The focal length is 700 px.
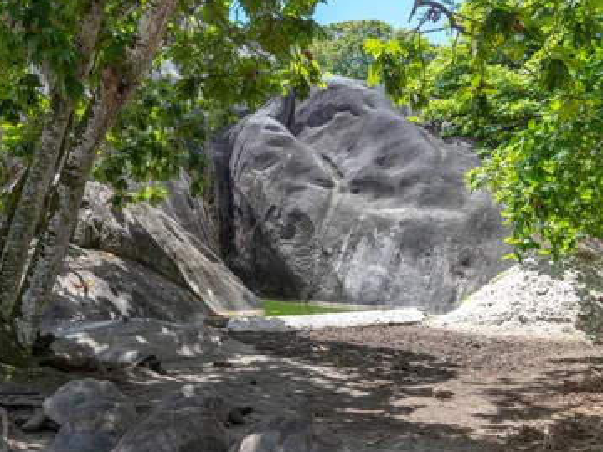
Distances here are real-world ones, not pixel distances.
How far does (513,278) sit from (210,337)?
7297mm

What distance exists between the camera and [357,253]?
21686 millimetres

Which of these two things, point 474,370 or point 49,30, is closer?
point 49,30

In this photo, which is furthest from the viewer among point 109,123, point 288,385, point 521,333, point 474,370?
point 521,333

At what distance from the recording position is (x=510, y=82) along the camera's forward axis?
1598 centimetres

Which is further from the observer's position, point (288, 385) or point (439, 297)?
point (439, 297)

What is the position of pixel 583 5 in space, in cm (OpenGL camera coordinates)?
(239, 186, -607)

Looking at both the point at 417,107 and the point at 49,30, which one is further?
the point at 417,107

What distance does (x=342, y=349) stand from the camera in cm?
1105

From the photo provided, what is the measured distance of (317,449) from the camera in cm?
411

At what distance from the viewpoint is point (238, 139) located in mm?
26656

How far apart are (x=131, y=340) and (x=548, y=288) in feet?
28.3

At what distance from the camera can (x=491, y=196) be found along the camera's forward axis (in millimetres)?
20025

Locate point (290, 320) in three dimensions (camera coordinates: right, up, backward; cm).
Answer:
(-21, -180, -1319)

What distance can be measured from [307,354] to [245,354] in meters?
1.00

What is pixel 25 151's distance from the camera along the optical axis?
8695 millimetres

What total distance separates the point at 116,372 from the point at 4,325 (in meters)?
1.60

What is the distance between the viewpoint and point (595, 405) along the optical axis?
22.4 ft

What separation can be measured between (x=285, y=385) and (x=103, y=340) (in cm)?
261

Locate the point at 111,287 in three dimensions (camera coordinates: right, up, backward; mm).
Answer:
(-3400, -1094, -12349)

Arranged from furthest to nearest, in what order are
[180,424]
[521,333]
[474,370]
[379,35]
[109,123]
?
[379,35] > [521,333] > [474,370] > [109,123] > [180,424]

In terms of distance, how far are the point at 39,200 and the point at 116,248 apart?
695 cm

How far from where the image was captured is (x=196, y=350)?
9707 mm
